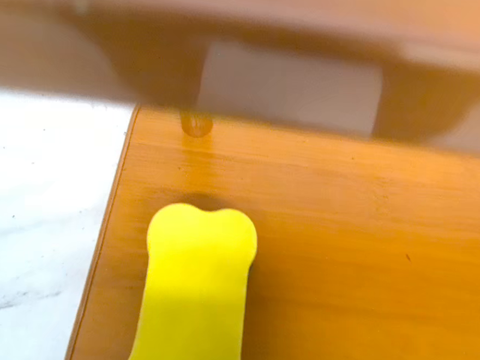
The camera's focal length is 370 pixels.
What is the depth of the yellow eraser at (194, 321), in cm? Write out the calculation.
Actual size ≈ 3.5 cm
Edge pixels: (139, 317), (242, 326)
Apparent size = sqrt((242 - 139)^2 + (326 - 317)^2) = 103 px
Distance = focal length * actual size / apparent size = 370 * 3.5 / 103 = 12.6 cm
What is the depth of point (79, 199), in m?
0.168
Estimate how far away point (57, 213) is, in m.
0.164
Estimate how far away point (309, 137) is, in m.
0.184
